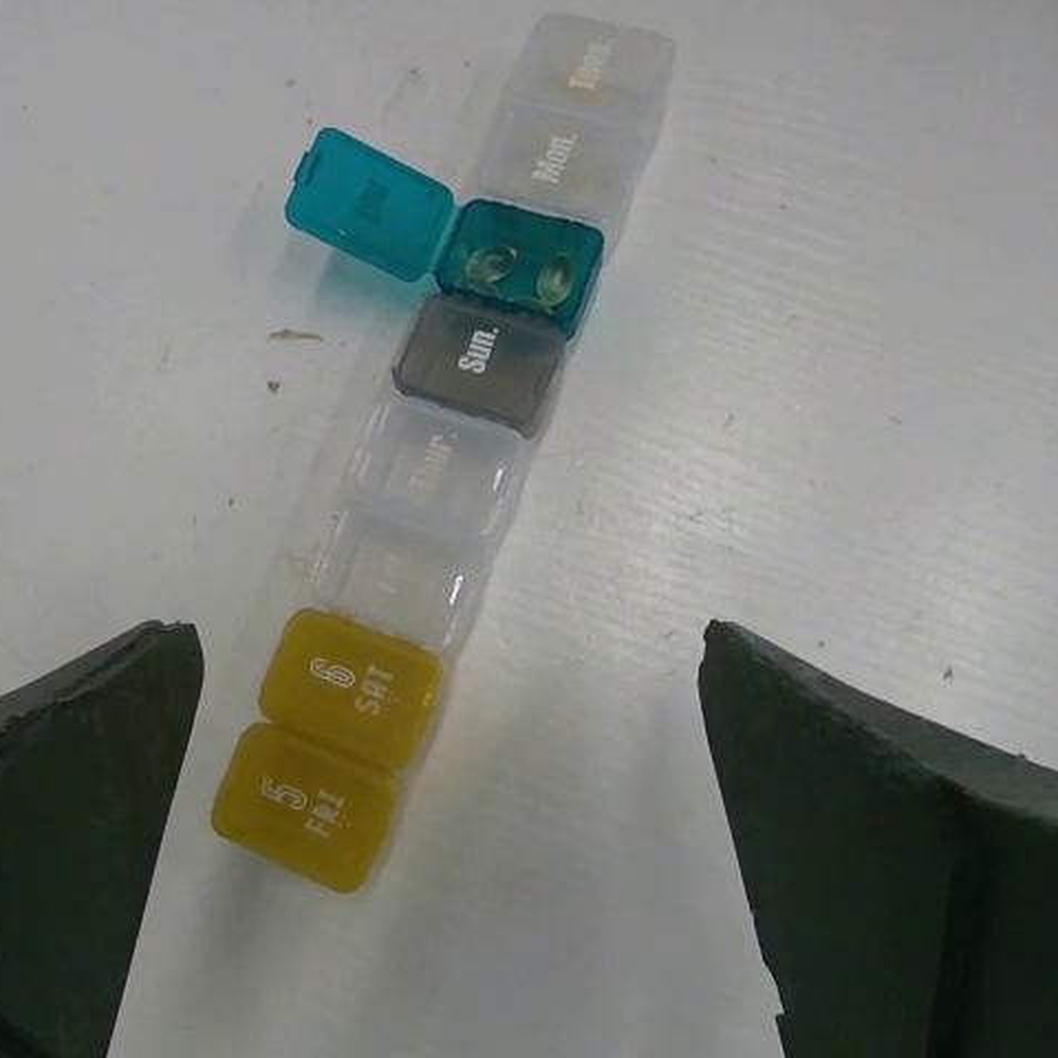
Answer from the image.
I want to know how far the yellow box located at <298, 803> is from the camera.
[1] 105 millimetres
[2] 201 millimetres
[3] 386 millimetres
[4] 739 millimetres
2
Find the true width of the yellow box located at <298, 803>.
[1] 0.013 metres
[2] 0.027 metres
2
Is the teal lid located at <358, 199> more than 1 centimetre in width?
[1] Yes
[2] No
1
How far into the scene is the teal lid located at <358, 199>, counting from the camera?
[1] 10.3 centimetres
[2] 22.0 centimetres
2
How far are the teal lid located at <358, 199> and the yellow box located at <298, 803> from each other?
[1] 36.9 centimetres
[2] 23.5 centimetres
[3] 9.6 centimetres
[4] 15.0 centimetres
4
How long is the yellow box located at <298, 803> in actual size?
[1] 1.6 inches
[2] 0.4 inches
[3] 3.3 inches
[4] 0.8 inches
1
